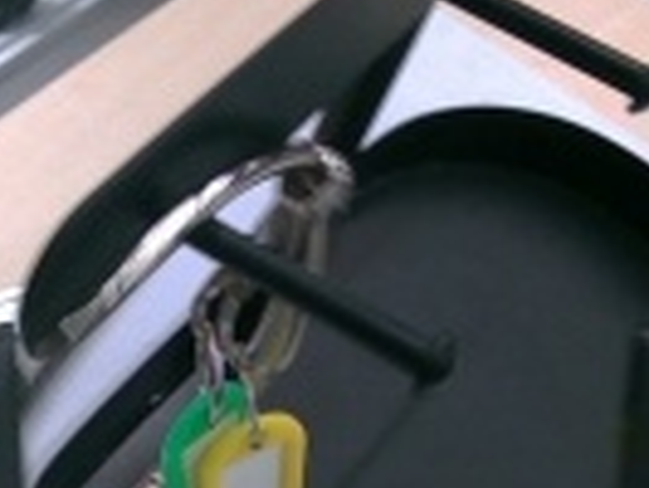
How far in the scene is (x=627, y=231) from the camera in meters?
0.406

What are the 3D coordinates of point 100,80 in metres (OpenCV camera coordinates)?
(-0.090, -0.064, 0.422)

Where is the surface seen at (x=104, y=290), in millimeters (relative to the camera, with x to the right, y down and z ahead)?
(-26, 6, 124)

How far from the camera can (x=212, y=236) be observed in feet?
0.439

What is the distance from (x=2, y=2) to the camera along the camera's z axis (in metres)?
1.297

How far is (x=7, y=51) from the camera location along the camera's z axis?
1288 millimetres

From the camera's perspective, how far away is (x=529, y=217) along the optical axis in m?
0.402

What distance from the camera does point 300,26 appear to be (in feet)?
0.479

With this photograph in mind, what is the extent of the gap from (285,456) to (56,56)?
3.846 feet

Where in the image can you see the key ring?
(163, 236)

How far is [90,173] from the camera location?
15.37 inches

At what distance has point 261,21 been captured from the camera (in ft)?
1.509
